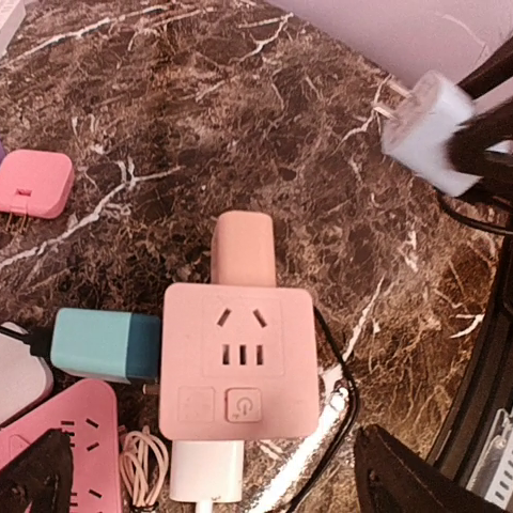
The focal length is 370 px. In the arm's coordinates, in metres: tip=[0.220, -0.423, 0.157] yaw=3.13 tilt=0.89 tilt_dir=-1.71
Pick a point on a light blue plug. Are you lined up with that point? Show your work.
Light blue plug: pixel (110, 346)
Where the gripper would land if lowered vertically: (206, 448)
Error right in the image: about -0.036 m
Error up in the image: about 0.038 m
Image right, in the arm's axes = (cos(yaw), sin(yaw)) = (cos(3.13), sin(3.13)) = (-1.000, 0.012)
Image up, in the arm's axes = (-sin(yaw), cos(yaw)) = (-0.012, -1.000)
Move = error right * image right + error up * image up = -0.036 * (-1.000, 0.012) + 0.038 * (-0.012, -1.000) = (0.036, -0.038) m
Goal = tip + move = (0.220, -0.423) + (0.036, -0.038) = (0.256, -0.461) m
Length of the move = sqrt(0.036^2 + (-0.038)^2) = 0.052 m
Lined up (within 0.02 m)? 0.052 >= 0.02, so no
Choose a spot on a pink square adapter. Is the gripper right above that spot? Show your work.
Pink square adapter: pixel (32, 184)
Where the gripper would land if lowered vertically: (206, 448)
Error right in the image: about -0.125 m
Error up in the image: about 0.177 m
Image right, in the arm's axes = (cos(yaw), sin(yaw)) = (cos(3.13), sin(3.13)) = (-1.000, 0.012)
Image up, in the arm's axes = (-sin(yaw), cos(yaw)) = (-0.012, -1.000)
Move = error right * image right + error up * image up = -0.125 * (-1.000, 0.012) + 0.177 * (-0.012, -1.000) = (0.123, -0.178) m
Goal = tip + move = (0.220, -0.423) + (0.123, -0.178) = (0.343, -0.601) m
Length of the move = sqrt(0.123^2 + (-0.178)^2) = 0.216 m
Lined up (within 0.02 m)? 0.216 >= 0.02, so no
